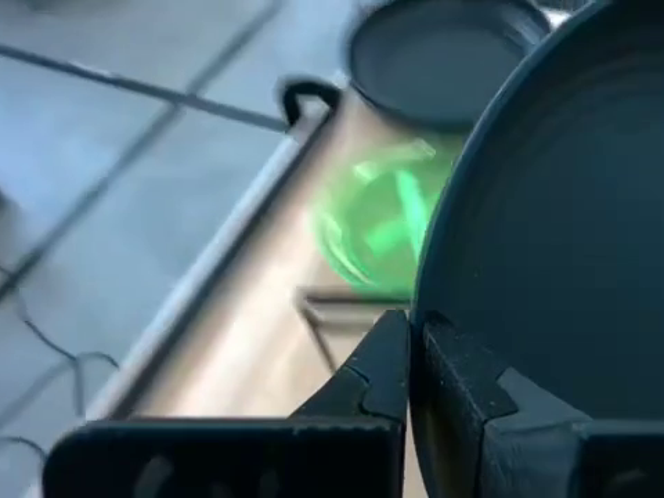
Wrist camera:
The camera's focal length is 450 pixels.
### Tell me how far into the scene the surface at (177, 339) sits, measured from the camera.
0.49 meters.

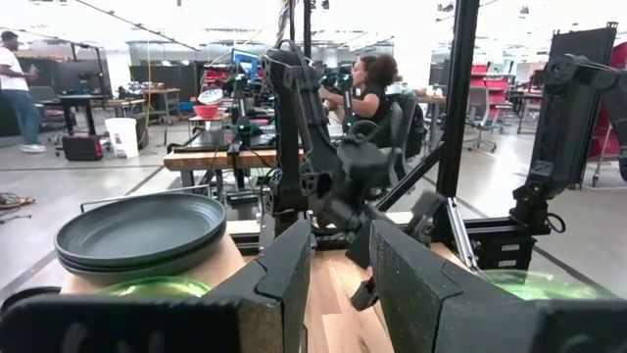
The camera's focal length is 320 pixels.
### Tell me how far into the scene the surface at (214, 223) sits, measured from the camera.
0.44 meters.

